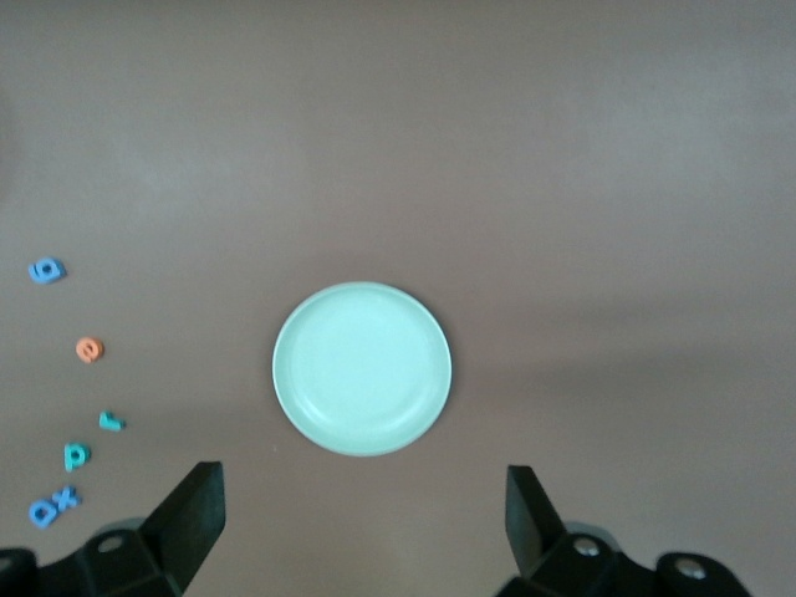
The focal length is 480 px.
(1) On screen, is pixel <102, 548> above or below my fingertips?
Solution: below
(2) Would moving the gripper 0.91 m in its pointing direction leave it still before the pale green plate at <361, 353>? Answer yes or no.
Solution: no
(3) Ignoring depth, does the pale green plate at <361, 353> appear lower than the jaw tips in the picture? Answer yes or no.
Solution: no
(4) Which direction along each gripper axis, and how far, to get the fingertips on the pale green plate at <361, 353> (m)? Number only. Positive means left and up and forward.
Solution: 0.031, -0.046, 0.386
